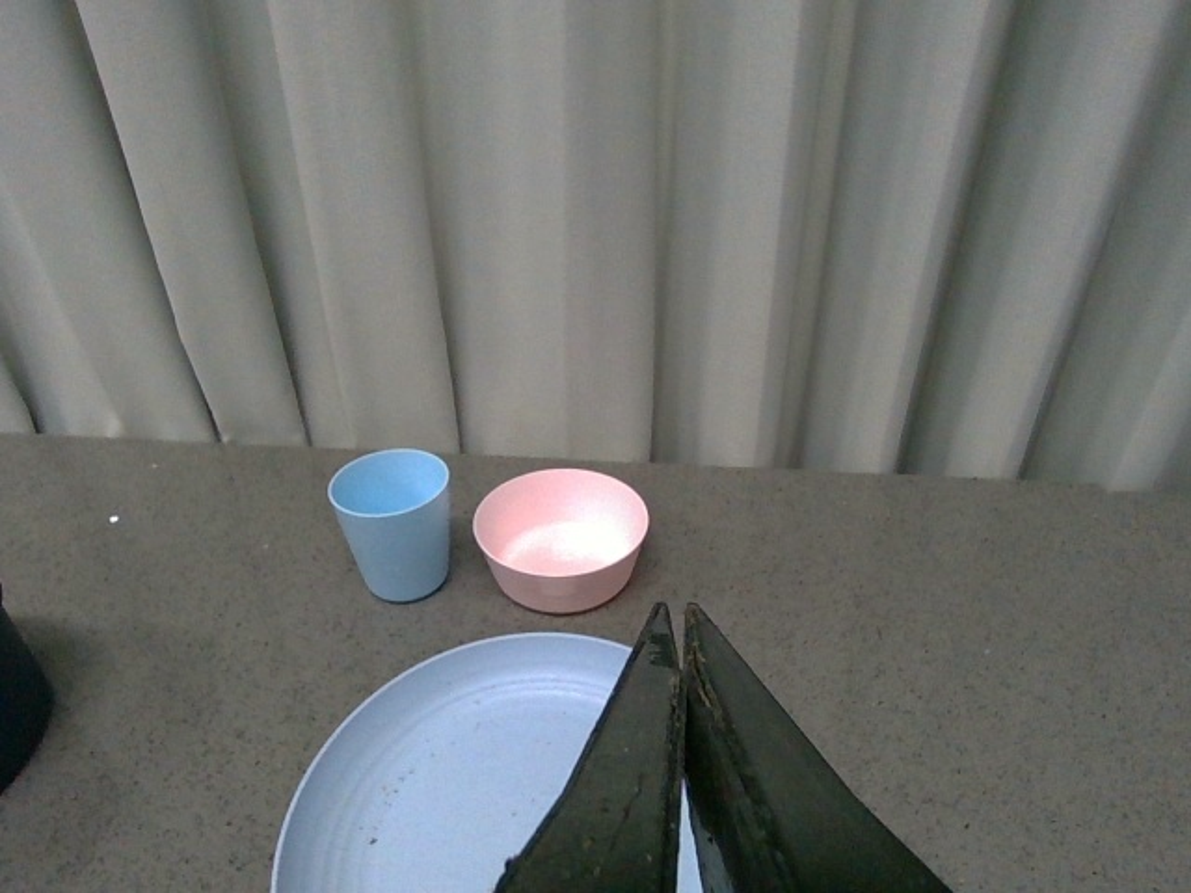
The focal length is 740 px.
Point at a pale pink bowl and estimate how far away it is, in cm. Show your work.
Position in the image: (561, 531)
Edge pixels: (477, 541), (642, 541)
Apparent size = 642 - 477 = 165 px
Real size ≈ 11.2 cm
Depth = focal length · real size / apparent size = 740 · 11.2 / 165 = 50.2 cm
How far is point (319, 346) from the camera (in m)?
0.631
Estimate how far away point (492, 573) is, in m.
0.526
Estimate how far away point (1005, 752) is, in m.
0.398
